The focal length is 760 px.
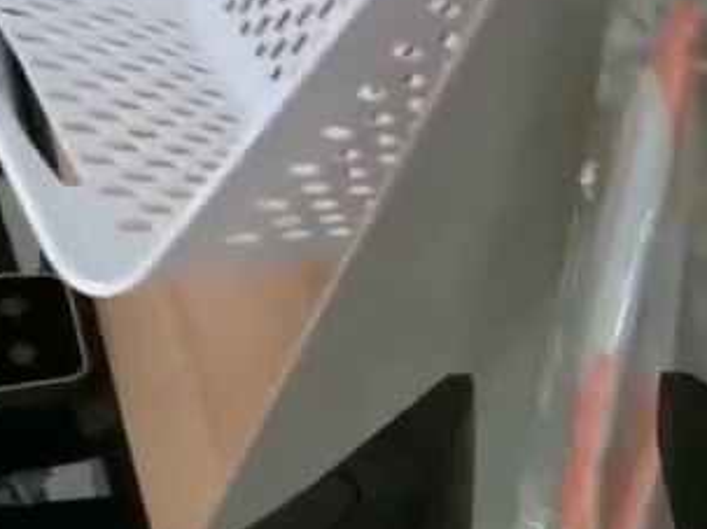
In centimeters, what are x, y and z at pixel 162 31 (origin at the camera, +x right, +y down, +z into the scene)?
(-6.0, -7.5, 26.0)

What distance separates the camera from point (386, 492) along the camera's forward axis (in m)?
0.07

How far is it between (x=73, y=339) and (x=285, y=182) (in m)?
0.18

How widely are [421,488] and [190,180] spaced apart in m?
0.16

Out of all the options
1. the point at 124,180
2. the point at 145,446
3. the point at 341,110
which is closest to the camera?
the point at 341,110

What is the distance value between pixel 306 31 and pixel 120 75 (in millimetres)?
55

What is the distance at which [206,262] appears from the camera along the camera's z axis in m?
0.16

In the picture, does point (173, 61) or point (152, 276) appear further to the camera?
point (173, 61)

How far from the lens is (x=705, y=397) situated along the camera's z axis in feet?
0.29

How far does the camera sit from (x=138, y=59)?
0.24m

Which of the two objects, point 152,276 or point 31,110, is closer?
point 152,276

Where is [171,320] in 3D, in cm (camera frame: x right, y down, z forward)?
(-6.5, 2.1, 29.4)

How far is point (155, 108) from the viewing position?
0.750 feet

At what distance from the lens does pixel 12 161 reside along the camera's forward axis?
0.18 metres

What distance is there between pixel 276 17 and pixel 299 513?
0.681 ft

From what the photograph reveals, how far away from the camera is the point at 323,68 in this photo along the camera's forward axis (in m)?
0.13

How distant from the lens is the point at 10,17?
22.3cm

